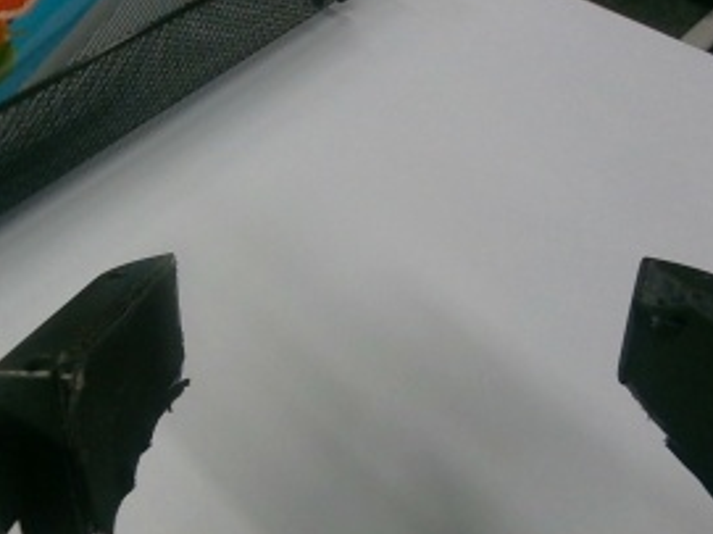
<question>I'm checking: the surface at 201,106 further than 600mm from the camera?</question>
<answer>no</answer>
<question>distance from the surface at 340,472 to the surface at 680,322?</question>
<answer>~153mm</answer>
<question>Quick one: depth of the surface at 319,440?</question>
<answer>~215mm</answer>
